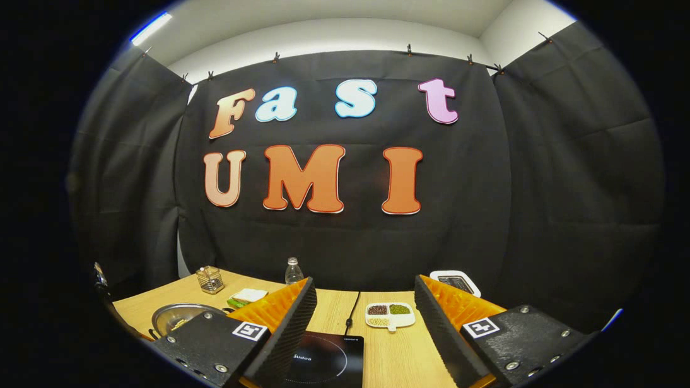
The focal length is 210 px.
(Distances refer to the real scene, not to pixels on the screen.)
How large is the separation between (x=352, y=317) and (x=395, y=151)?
738 mm

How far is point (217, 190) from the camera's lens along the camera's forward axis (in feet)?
2.975

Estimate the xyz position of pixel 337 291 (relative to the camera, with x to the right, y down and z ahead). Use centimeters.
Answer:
(-4.1, 45.9, 75.7)

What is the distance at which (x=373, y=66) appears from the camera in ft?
2.715

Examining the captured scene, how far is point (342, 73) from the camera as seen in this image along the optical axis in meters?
0.843

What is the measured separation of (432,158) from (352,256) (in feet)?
1.923

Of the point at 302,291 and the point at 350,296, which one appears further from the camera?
the point at 350,296

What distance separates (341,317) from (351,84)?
109.1 centimetres

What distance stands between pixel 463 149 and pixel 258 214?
0.990 meters

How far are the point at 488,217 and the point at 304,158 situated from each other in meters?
0.878

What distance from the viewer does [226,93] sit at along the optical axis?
3.052 feet

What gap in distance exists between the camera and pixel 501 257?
0.722 m

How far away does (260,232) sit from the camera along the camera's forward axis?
2.876 ft

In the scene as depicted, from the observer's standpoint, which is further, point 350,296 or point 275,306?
point 350,296

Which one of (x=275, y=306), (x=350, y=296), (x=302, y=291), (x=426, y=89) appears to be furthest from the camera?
(x=426, y=89)

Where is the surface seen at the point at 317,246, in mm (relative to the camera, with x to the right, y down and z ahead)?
(-122, 257, 849)

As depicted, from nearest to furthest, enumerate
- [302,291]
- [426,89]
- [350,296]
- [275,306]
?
[275,306] → [302,291] → [350,296] → [426,89]

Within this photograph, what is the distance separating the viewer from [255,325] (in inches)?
2.78

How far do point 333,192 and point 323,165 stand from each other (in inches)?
5.31

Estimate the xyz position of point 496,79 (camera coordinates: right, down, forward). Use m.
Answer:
(0.881, -0.787, 0.757)

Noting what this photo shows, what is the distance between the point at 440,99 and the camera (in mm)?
786

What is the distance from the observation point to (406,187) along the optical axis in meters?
0.805

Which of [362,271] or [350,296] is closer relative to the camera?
[350,296]
